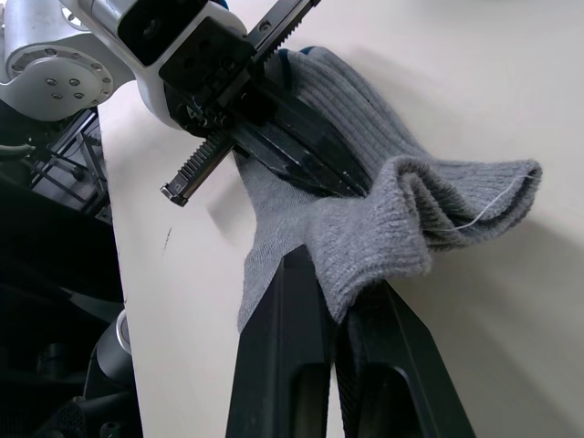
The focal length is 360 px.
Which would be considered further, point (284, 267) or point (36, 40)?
point (36, 40)

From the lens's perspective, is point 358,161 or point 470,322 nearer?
point 470,322

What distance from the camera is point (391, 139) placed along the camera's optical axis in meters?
0.151

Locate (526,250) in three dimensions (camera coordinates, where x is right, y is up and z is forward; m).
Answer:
(0.074, -0.011, 0.111)

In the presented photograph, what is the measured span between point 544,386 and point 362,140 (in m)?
0.106

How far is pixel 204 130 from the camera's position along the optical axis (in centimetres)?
18.3

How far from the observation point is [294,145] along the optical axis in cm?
14.7

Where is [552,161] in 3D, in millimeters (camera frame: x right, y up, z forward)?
(87, 18, 118)

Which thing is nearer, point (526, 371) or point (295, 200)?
point (526, 371)

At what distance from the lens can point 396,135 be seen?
0.499ft

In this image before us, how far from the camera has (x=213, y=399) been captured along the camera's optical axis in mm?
151

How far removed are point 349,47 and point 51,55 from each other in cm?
16.5

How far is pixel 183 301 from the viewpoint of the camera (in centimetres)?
18.6

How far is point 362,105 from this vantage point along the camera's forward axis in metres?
0.162

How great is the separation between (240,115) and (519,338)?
5.21 inches

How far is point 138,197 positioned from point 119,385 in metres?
0.190

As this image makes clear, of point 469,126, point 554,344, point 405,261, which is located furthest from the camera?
point 469,126

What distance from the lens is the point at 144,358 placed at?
0.604 ft

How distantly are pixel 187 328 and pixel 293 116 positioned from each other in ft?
0.374

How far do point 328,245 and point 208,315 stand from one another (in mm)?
118

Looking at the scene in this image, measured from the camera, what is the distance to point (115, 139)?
13.11 inches

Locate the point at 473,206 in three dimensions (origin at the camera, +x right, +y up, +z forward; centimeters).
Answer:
(4.4, 0.3, 8.7)

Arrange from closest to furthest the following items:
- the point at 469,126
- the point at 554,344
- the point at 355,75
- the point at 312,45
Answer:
the point at 554,344 → the point at 469,126 → the point at 355,75 → the point at 312,45
